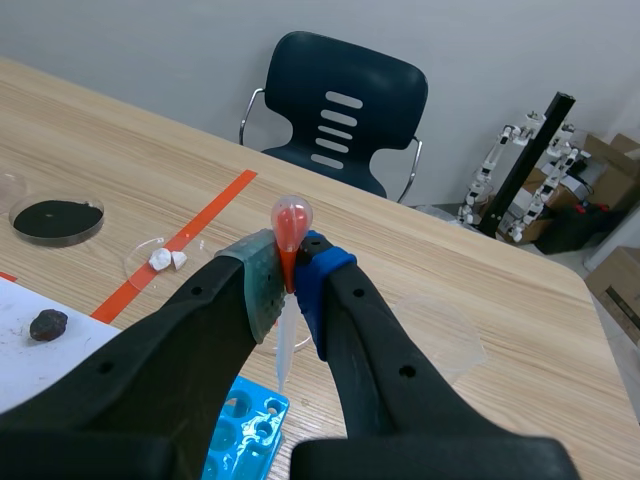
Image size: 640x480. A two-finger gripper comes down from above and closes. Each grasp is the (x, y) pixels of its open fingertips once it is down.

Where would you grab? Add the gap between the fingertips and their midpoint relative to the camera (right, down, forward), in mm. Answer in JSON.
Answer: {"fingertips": [[38, 304], [63, 356]], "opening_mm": 63, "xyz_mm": [-237, 78, 332]}

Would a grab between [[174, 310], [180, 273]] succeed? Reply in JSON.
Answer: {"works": false, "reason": "misses"}

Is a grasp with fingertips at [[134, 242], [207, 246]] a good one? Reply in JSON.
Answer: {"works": false, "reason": "misses"}

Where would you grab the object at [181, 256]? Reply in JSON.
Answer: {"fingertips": [[129, 260], [205, 264]]}

